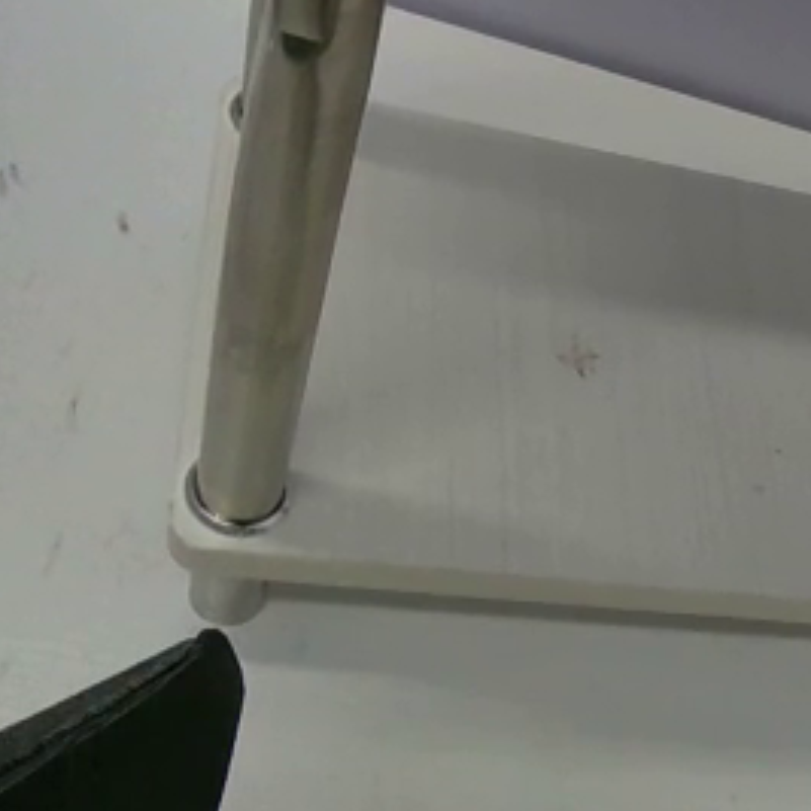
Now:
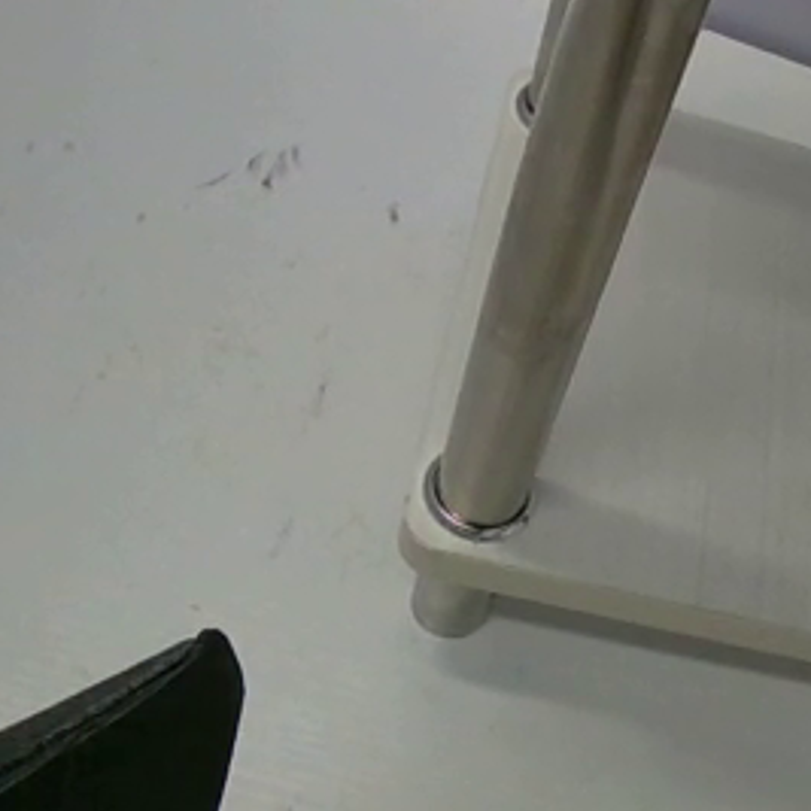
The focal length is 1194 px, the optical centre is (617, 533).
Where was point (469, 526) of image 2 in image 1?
[232, 524]
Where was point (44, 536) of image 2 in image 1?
out of view
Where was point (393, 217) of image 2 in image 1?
[122, 227]
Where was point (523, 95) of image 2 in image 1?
[235, 104]
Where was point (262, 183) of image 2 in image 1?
out of view
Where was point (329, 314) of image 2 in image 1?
[71, 330]
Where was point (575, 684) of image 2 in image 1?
[354, 652]
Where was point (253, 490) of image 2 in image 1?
[18, 511]
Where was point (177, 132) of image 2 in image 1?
out of view
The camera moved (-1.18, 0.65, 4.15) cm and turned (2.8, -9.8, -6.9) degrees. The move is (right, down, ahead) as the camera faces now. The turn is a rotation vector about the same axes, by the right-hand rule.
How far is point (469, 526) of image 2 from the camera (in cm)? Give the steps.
Match in image 1: (232, 524)
Lens distortion: small
With the camera's turn undone = (232, 524) rotated by (-2.8, 9.8, 6.9) degrees = (447, 549)
Parallax in y = 549 - 526 = 23 px
Pixels from centre = 549 - 533 = 16 px
Depth = (focal length × move down - pixels from centre × move ahead) / parallax = (1194 × 0.65 - 16 × 4.15) / 23 = (776.1 - 66.4) / 23 = 709.7 / 23 = 30.9 cm
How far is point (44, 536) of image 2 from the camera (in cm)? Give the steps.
Match in image 1: out of view, so can't triangulate
Estimated depth ≈ 35.4 cm
